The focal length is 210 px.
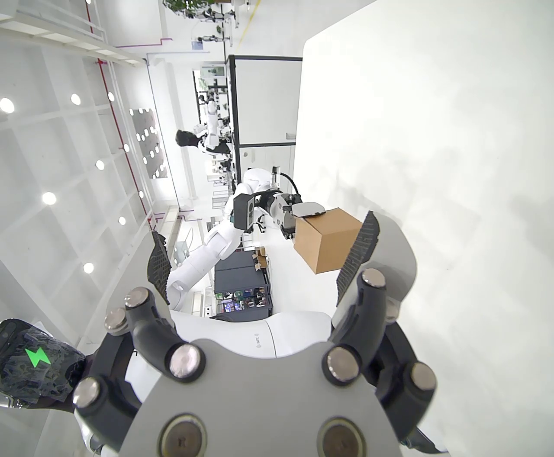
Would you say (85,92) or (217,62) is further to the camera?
(217,62)

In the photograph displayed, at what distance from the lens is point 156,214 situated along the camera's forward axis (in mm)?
7075

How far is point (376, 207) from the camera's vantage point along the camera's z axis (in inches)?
15.82

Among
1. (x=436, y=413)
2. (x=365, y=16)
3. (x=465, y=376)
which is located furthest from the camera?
(x=365, y=16)

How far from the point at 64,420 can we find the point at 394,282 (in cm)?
482.9

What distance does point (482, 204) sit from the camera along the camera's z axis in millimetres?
220

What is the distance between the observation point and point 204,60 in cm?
561.3

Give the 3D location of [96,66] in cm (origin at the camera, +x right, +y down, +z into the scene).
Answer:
(-456.0, -405.2, 508.6)

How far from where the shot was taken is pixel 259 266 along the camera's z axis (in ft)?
18.796

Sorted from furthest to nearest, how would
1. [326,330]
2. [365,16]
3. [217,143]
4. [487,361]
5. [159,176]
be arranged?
[159,176] > [217,143] > [326,330] > [365,16] > [487,361]

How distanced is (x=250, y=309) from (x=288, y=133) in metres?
5.284

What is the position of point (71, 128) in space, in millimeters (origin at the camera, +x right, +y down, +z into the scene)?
(-4336, -2020, 4284)

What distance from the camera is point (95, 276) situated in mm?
4571

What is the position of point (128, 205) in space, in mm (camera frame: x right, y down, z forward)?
(-4141, -445, 5998)

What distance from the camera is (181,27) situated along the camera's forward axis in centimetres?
516.8

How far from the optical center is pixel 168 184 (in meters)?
6.876

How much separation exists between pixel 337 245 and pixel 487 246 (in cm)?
18.3

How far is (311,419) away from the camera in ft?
0.150

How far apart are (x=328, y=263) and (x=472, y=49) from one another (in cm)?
33.0

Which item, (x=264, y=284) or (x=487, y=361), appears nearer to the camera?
(x=487, y=361)

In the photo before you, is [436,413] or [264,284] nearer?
[436,413]

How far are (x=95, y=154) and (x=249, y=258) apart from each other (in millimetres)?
4661

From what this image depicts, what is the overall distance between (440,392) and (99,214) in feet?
20.807
